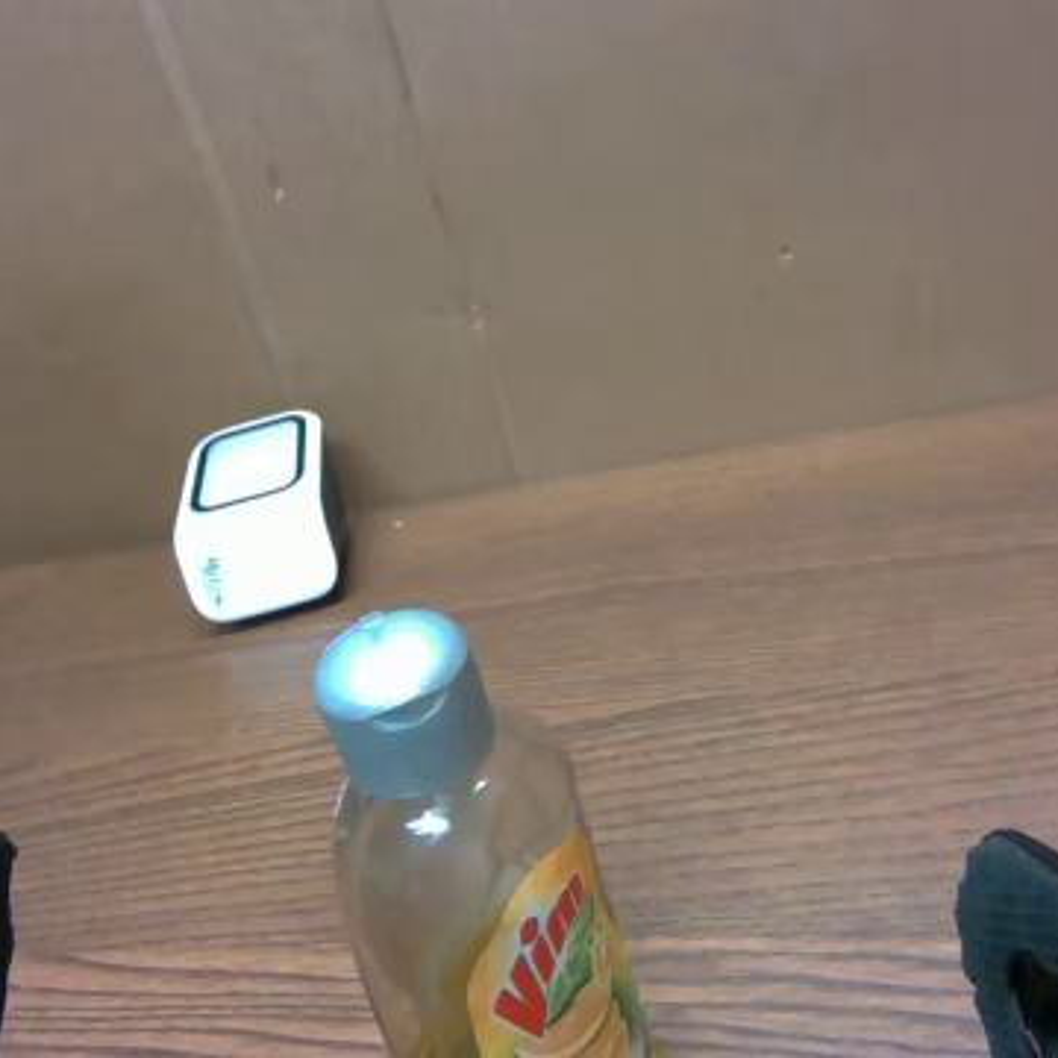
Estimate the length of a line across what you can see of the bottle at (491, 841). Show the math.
Real size ~ 5.2 cm
Edge pixels: (339, 887), (579, 815)
Size in pixels = sqrt((579 - 339)**2 + (887 - 815)**2) = 251 px
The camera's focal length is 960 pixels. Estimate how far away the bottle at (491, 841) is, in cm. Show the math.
Distance = focal length * real size / size in pixels = 960 * 5.2 / 251 = 19.9 cm
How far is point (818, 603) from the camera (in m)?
0.44
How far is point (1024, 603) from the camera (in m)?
0.40
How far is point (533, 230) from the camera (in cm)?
57.2
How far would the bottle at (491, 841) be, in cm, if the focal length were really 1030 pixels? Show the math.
Distance = focal length * real size / size in pixels = 1030 * 5.2 / 251 = 21.3 cm
